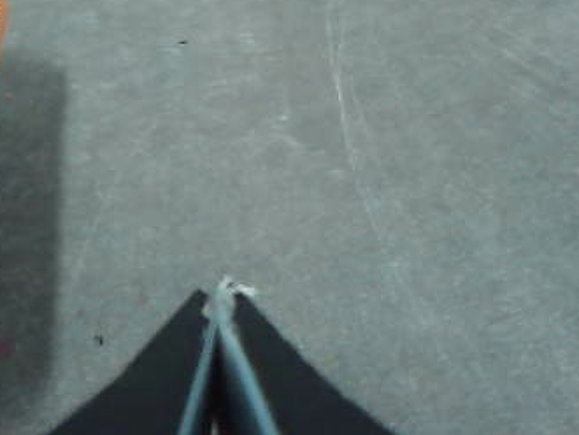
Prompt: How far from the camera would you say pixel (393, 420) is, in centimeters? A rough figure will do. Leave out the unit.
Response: 27

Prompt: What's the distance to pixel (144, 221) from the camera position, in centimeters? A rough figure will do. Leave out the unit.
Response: 34

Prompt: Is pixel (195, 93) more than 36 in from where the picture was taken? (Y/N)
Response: N.

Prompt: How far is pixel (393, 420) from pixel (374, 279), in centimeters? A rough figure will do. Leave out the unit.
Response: 7

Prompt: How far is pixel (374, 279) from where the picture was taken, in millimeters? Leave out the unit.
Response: 318

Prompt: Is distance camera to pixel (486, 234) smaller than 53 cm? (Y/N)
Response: Y.

